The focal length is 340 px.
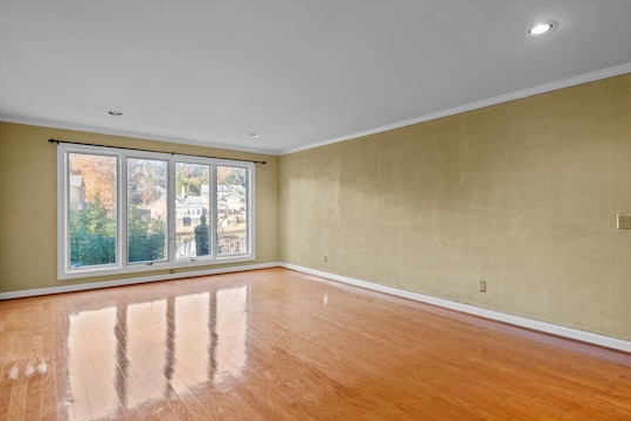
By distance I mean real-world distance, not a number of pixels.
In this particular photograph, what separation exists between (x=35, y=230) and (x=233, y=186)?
3261mm

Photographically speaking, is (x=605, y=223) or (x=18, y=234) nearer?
(x=605, y=223)

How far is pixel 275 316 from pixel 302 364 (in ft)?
4.47

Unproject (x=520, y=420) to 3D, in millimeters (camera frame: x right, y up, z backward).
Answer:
(1256, -1283, -2037)

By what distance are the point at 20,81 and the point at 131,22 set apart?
208cm

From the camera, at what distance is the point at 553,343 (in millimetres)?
3206

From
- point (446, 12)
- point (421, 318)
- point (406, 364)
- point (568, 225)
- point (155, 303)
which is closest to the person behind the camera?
point (446, 12)

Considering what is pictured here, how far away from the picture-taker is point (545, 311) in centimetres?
349

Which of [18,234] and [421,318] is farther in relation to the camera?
[18,234]

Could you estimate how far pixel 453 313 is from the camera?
13.7 feet

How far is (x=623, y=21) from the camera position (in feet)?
7.50

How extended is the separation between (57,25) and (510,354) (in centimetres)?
441

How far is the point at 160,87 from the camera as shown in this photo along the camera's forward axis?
147 inches

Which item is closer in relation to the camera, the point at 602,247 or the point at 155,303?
the point at 602,247

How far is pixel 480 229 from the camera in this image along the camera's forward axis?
407 cm

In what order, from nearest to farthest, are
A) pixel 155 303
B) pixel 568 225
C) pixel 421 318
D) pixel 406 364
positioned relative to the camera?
pixel 406 364
pixel 568 225
pixel 421 318
pixel 155 303

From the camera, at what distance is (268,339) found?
341 cm

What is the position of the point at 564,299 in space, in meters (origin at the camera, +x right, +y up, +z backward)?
(2.51, -0.90, -3.35)

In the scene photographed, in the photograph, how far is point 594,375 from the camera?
8.41 feet

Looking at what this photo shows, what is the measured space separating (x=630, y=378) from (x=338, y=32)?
341 centimetres

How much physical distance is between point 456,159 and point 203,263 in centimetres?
497

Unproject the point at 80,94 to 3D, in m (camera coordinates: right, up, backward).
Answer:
(-2.64, 1.30, -4.00)

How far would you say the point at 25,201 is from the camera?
516cm
